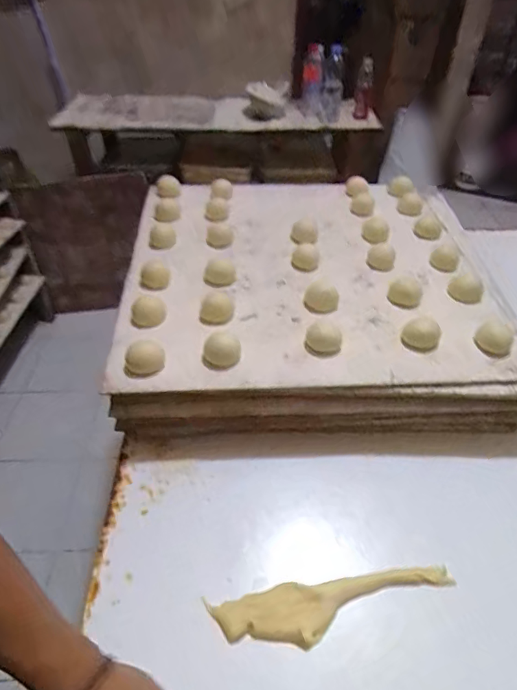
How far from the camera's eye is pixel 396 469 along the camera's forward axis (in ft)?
2.02

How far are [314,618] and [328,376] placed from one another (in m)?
0.28

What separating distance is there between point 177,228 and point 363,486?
569mm

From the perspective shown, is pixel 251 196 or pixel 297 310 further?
pixel 251 196

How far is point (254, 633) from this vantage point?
1.557 feet

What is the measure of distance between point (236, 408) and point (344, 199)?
58.7cm

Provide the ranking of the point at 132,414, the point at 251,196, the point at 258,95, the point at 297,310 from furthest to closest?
the point at 258,95, the point at 251,196, the point at 297,310, the point at 132,414

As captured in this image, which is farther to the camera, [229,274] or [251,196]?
[251,196]

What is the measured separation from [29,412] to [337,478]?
39.5cm

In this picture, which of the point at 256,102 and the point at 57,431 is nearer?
the point at 57,431

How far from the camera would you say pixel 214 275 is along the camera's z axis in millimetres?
745

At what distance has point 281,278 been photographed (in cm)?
76.8

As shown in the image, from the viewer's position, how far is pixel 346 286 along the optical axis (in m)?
0.74

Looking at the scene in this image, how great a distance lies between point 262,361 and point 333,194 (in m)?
0.53

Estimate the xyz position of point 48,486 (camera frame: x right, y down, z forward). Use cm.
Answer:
(-27.3, 18.4, 59.9)

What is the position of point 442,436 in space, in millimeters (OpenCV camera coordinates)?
(282, 139, 702)

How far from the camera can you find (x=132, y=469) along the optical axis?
618mm

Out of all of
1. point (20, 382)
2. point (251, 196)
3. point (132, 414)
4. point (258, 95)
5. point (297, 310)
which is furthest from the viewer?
point (258, 95)

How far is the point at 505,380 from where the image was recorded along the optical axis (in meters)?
0.61

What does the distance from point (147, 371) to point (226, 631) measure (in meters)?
0.31

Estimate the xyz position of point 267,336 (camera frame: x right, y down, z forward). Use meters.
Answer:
(0.014, -0.013, 0.663)

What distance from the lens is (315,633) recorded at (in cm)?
47.7

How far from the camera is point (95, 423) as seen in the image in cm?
59.1
